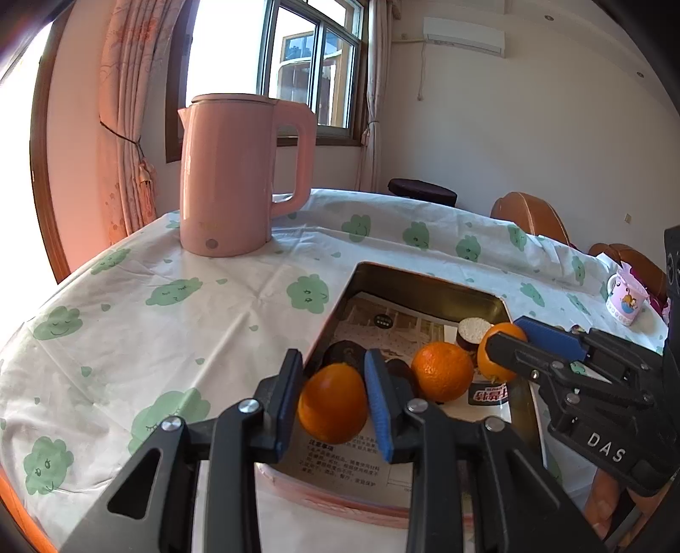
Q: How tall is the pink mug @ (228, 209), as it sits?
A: 20.0 centimeters
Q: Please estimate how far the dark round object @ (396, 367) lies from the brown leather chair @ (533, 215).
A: 147.9 centimeters
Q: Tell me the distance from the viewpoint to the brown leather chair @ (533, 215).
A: 107.3 centimeters
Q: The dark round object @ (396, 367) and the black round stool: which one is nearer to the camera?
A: the dark round object
